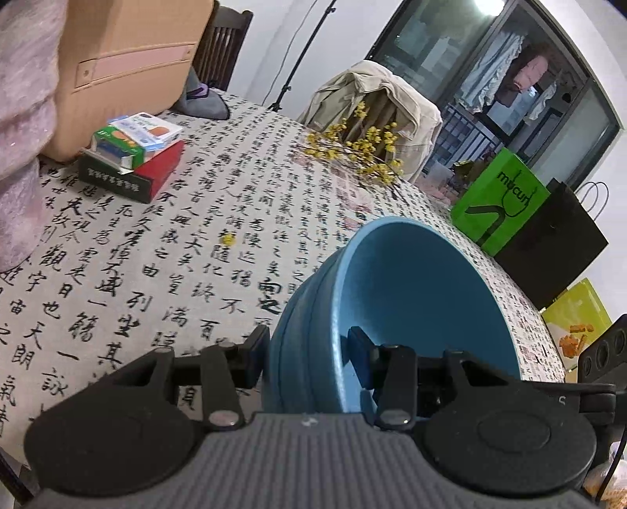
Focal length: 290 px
**Question:** Tell me the distance from the viewpoint to the spot at pixel (85, 317).
a) 4.6 inches
b) 3.0 inches
c) 7.3 inches
d) 1.9 inches
**Answer:** c

**Question:** Tell me the distance from the viewpoint to the spot at pixel (483, 153).
a) 241.6 inches
b) 411.1 inches
c) 141.9 inches
d) 699.5 inches
**Answer:** c

**Question:** In this picture, how far from the camera is the spot at pixel (272, 33)?
a) 172.0 inches
b) 98.9 inches
c) 298.9 inches
d) 56.9 inches
**Answer:** d

